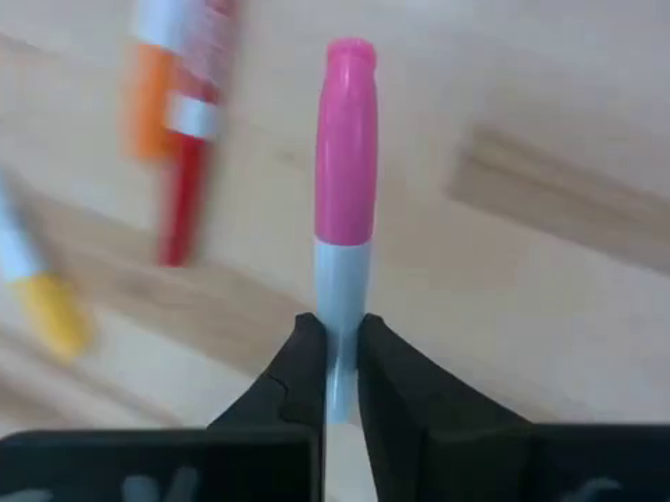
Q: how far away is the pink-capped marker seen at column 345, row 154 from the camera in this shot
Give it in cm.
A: 8.3 cm from the camera.
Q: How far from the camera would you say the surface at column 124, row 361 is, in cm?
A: I'd say 18.3 cm.
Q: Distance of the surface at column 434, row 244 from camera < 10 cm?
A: No.
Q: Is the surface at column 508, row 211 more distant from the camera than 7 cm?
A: Yes.
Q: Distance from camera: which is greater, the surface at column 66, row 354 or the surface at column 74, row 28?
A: The surface at column 66, row 354 is further away.
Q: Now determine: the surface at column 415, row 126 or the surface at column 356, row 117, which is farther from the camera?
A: the surface at column 415, row 126
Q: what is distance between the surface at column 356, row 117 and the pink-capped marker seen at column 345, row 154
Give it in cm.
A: roughly 0.7 cm
